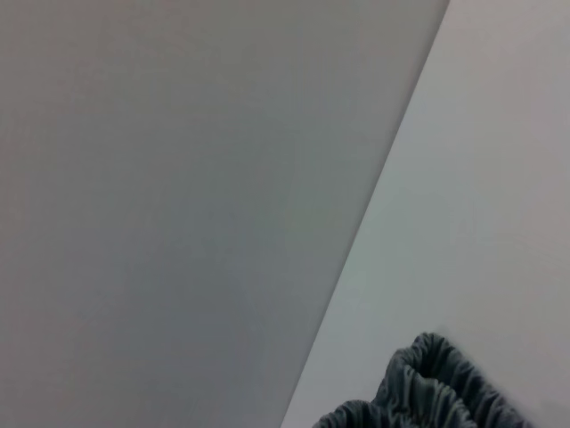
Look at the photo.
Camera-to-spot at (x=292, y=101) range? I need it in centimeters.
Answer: 30.5 cm
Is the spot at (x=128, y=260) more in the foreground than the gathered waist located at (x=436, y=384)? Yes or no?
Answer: no
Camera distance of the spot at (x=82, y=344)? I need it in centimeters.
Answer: 29.0 cm
